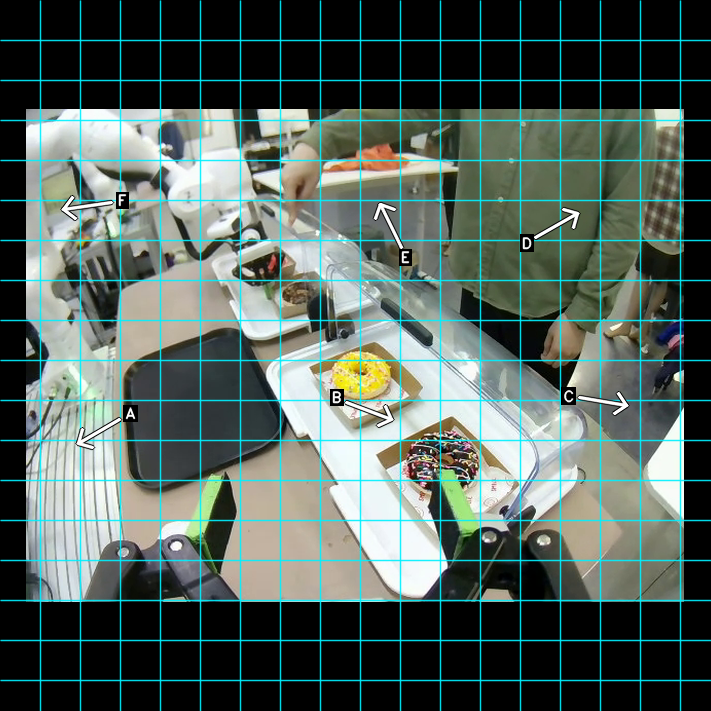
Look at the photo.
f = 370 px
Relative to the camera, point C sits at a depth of 146.9 centimeters.
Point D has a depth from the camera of 48.9 centimeters.
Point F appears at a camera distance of 238.5 centimeters.
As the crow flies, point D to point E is 240.0 centimeters.
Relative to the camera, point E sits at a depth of 266.8 centimeters.
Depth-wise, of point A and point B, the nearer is point B.
